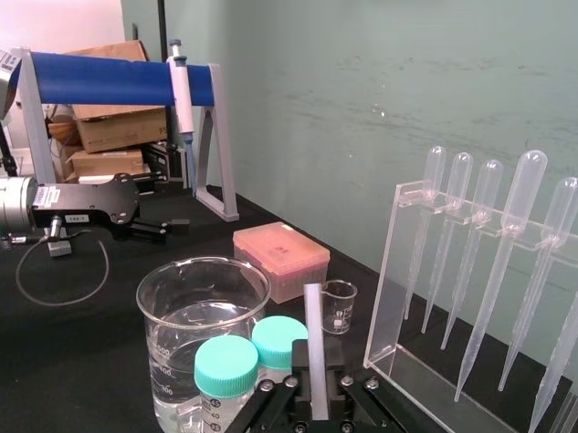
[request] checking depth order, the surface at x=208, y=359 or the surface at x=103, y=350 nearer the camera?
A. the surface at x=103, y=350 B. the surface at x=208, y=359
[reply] B.
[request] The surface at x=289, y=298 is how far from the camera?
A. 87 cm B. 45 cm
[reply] B.
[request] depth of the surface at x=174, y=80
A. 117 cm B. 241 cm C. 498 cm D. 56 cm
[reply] D.
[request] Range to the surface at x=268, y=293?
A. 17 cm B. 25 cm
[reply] B.
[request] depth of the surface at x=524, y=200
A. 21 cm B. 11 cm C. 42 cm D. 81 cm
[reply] A.
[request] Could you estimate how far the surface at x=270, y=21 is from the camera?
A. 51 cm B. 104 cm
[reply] B.
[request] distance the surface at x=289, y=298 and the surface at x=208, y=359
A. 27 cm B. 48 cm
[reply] A.
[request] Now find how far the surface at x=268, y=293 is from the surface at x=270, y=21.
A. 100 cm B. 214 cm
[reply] A.
